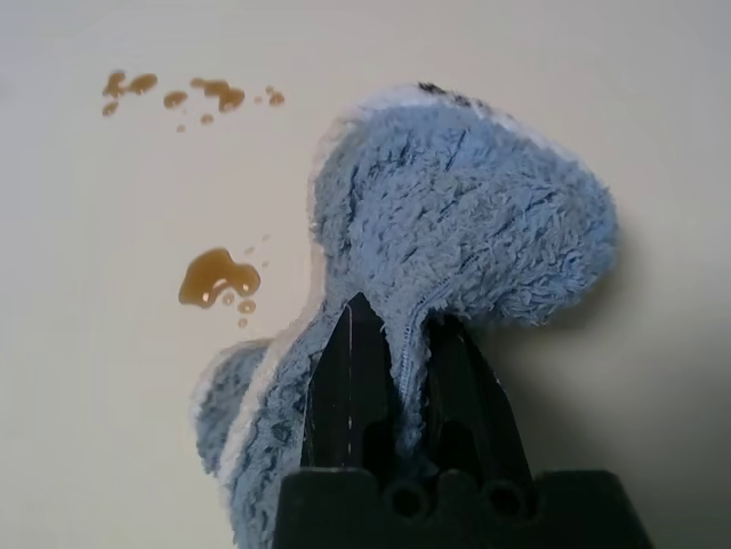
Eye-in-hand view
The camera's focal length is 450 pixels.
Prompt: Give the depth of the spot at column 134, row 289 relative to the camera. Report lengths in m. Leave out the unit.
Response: 0.192

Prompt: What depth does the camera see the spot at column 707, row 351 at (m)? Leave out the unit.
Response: 0.113

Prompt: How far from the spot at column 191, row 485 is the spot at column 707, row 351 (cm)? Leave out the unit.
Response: 15.5

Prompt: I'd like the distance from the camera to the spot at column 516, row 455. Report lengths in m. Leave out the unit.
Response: 0.072

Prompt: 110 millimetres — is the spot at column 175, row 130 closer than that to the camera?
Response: No.

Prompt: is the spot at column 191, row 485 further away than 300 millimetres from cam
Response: No.

